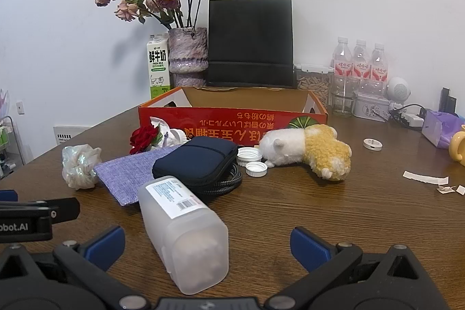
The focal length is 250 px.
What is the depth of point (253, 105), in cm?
62.1
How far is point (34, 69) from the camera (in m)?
1.160
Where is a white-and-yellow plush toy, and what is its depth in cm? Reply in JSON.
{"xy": [309, 150], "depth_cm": 33.7}
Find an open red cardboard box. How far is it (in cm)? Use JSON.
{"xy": [232, 119], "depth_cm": 41.3}
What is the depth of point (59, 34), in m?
1.003
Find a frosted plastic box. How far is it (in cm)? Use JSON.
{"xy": [184, 231], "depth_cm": 16.0}
